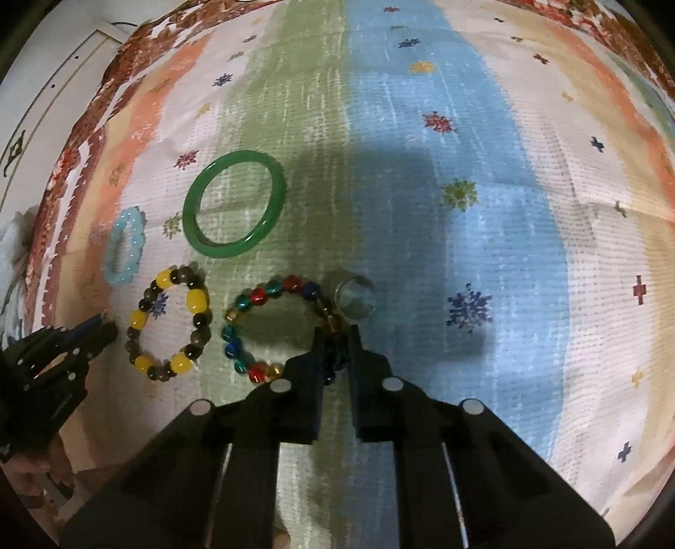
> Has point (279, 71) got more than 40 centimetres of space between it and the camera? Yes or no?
no
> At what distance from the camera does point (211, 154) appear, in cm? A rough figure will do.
17 centimetres
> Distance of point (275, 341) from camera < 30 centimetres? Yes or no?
yes
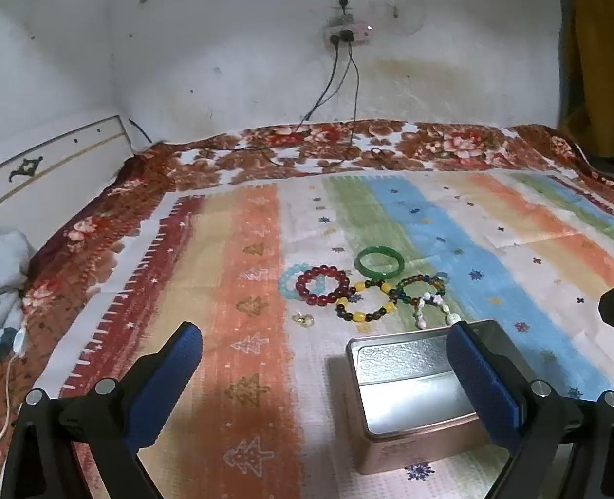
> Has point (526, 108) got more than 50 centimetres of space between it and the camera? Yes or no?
yes
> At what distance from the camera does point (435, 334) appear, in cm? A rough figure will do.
24 centimetres
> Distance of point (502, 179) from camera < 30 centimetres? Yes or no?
no
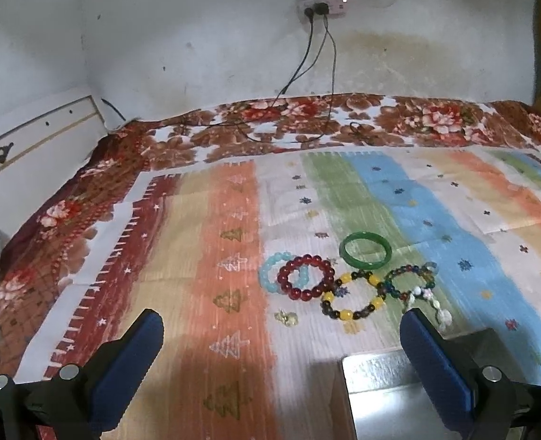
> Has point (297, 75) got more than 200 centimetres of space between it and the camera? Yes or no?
no
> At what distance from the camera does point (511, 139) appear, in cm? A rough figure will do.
82 centimetres
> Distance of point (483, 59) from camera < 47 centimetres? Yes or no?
no
